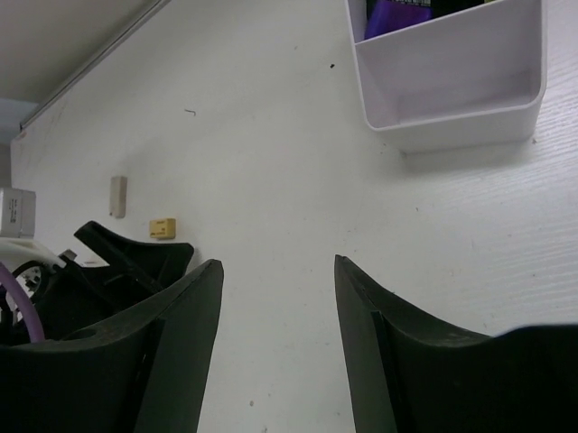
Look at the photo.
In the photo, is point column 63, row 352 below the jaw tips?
Yes
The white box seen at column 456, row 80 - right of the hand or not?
Yes
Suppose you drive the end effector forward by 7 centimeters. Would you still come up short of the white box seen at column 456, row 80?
Yes
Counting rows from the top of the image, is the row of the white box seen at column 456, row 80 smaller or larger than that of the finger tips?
Smaller
